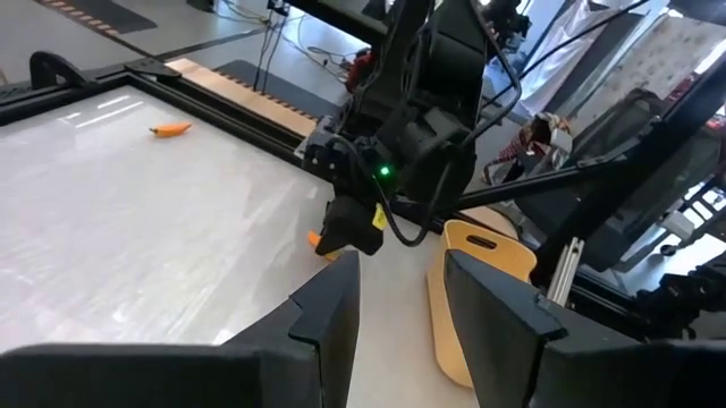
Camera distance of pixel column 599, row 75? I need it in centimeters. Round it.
It's 266 cm away.
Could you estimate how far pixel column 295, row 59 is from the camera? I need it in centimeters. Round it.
Pixel column 295, row 59 sits about 340 cm away.
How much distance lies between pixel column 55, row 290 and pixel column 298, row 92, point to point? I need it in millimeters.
I'd say 2742 mm.
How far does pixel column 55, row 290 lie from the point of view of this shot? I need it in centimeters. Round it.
30 cm or so.
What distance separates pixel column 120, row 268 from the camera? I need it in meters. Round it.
Somewhere near 0.34 m.
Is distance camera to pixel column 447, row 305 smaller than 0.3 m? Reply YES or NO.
NO
